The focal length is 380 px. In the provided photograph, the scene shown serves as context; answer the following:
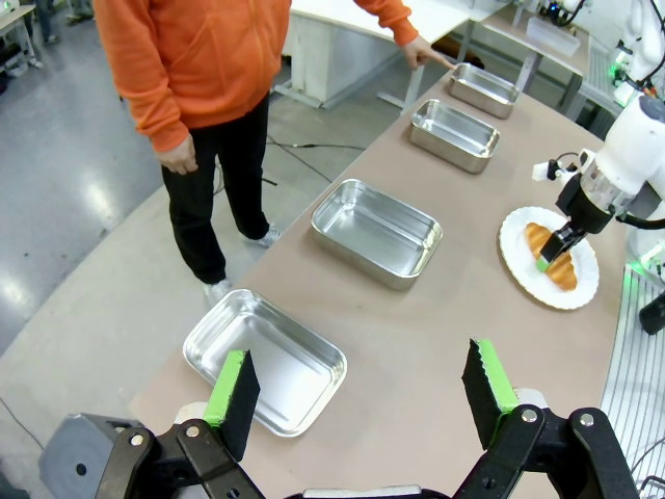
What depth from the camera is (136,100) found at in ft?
1.87

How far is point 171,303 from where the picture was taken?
148.0 centimetres

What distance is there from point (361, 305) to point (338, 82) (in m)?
1.99

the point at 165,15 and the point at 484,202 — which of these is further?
the point at 484,202

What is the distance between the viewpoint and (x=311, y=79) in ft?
6.96

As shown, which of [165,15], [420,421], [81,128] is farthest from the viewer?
[81,128]

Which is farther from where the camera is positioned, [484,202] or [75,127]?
[75,127]

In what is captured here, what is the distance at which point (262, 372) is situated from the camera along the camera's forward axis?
47.2 cm

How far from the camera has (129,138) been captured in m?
2.01

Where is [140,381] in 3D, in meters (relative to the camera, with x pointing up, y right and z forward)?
(-0.493, -0.751, 1.290)

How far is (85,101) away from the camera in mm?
2230

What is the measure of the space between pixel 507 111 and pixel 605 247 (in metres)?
0.42

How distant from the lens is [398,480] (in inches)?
16.06

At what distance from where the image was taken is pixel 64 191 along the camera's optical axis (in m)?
1.75

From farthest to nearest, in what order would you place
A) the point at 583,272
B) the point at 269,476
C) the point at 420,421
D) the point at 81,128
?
the point at 81,128 > the point at 583,272 > the point at 420,421 > the point at 269,476

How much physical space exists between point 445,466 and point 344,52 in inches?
86.39

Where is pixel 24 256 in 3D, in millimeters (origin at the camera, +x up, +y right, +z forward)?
(-6, -1616, 1506)

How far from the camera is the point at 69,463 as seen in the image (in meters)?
0.70

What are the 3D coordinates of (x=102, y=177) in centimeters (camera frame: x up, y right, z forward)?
(44.0, -130.0, 182.6)

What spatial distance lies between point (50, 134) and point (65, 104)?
371 millimetres

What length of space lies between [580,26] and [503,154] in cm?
210.2

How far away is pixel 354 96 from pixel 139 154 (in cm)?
140.9

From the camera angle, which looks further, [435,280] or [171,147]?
[171,147]
